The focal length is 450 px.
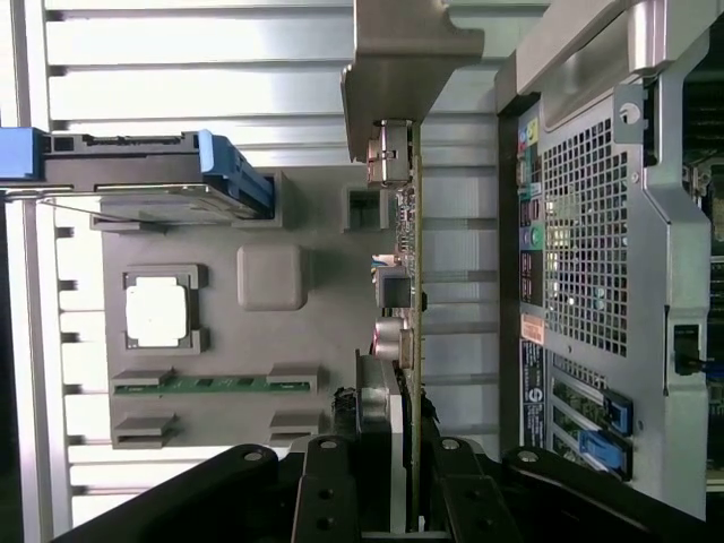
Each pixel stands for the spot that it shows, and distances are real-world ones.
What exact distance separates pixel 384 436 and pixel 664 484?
13.7 cm

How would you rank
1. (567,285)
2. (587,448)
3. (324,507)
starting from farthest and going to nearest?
(567,285)
(587,448)
(324,507)

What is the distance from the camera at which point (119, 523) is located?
0.251ft

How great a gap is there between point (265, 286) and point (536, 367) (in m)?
0.22

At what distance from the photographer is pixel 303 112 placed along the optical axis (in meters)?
0.33

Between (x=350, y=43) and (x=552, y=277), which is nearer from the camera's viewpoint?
(x=552, y=277)

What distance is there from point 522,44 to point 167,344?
0.31 metres

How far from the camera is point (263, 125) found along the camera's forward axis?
33.3cm

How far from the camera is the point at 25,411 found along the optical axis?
1.116 feet

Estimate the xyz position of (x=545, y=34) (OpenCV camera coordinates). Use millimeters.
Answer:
(99, -130, 236)

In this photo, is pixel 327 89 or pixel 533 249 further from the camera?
pixel 327 89

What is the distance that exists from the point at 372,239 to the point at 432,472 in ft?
0.79

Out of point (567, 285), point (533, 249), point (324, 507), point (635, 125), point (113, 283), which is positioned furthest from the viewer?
point (113, 283)

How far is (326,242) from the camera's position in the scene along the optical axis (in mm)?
331

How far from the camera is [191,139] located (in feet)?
0.59

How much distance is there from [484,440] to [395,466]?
0.26 m

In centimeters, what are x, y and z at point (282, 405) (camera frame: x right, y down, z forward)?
(-5.9, 9.6, 33.3)

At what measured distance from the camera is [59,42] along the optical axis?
1.090 ft

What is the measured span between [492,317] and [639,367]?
15.2 cm

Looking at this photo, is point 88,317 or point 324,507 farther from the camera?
point 88,317

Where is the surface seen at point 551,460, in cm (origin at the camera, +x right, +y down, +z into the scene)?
(4.4, 4.2, 10.1)

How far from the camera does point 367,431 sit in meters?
0.12

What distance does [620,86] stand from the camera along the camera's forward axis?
0.18 meters
